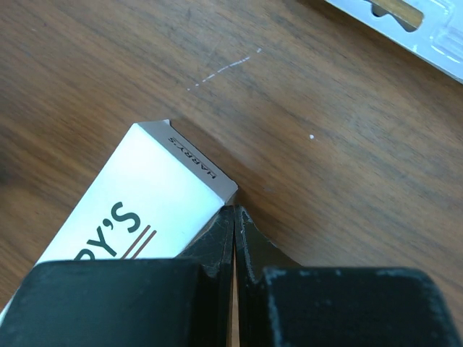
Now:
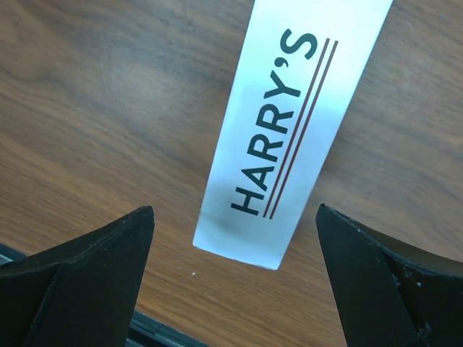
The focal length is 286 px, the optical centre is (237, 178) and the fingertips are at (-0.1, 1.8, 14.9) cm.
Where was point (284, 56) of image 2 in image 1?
[111, 220]
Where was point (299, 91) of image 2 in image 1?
[116, 253]
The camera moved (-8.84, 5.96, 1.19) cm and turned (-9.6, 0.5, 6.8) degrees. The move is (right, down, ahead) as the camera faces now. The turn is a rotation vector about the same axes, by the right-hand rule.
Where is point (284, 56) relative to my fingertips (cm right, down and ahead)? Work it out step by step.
Match in image 1: (111, 220)
Lens distortion: small
With the camera's turn undone = (111, 220) rotated by (9.6, -0.5, -6.8) degrees = (113, 187)
Disparity in x = 113 - 284 = -171 px
Pixels from centre = 113 - 237 = -124 px
Depth = (focal length × move right - pixels from centre × move ahead) / disparity = (286 × (-8.84) - (-124) × 1.19) / (-171) = (-2528.24 - (-147.56)) / (-171) = -2380.68 / (-171) = 13.9 cm
Right of the camera = (x - centre x) × depth / focal length = (284 - 237) × 13.9 / 286 = 2.3 cm
Down from the camera = (y - centre y) × depth / focal length = (56 - 178) × 13.9 / 286 = -5.9 cm
From the fingertips = (right, down, depth) - fingertips = (2.3, -5.9, 13.9) - (-0.1, 1.8, 14.9) = (2.4, -7.7, -1.0) cm
Is that point where the fingertips would close? no
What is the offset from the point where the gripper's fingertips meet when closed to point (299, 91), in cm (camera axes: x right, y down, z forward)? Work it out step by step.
Match in image 1: (116, 253)
Lens distortion: small
With the camera's turn undone = (116, 253) rotated by (9.6, -0.5, -6.8) degrees = (124, 217)
Disparity in x = 124 - 299 = -175 px
Pixels from centre = 124 - 237 = -113 px
Depth = (focal length × move right - pixels from centre × move ahead) / disparity = (286 × (-8.84) - (-113) × 1.19) / (-175) = (-2528.24 - (-134.47)) / (-175) = -2393.77 / (-175) = 13.7 cm
Right of the camera = (x - centre x) × depth / focal length = (299 - 237) × 13.7 / 286 = 3.0 cm
Down from the camera = (y - centre y) × depth / focal length = (91 - 178) × 13.7 / 286 = -4.2 cm
From the fingertips = (right, down, depth) - fingertips = (3.0, -4.2, 13.7) - (-0.1, 1.8, 14.9) = (3.1, -6.0, -1.2) cm
Is that point where the fingertips would close? no
